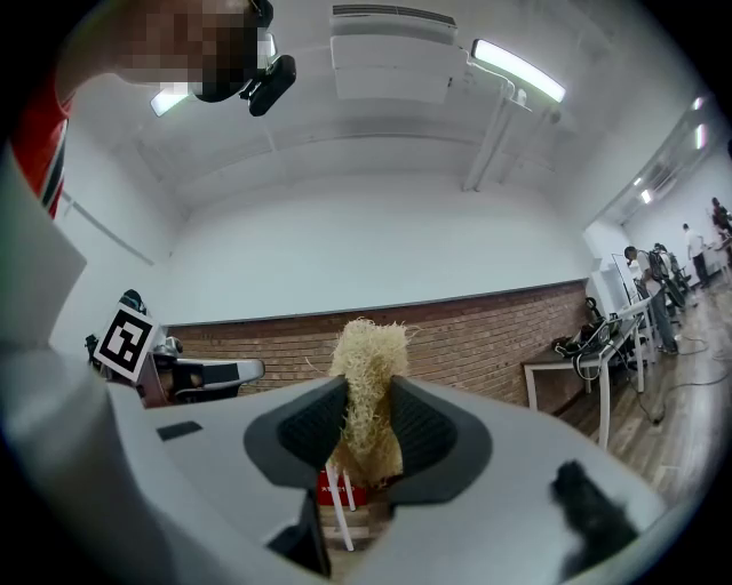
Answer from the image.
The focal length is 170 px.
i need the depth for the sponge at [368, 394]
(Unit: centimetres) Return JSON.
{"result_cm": 10.4}
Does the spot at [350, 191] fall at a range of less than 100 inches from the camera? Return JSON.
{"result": true}
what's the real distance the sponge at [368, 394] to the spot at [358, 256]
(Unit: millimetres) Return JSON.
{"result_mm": 1418}
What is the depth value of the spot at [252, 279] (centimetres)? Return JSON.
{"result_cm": 138.3}
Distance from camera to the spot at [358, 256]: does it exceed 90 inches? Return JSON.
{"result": false}
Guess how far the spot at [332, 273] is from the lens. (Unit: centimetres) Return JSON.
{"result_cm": 140.4}
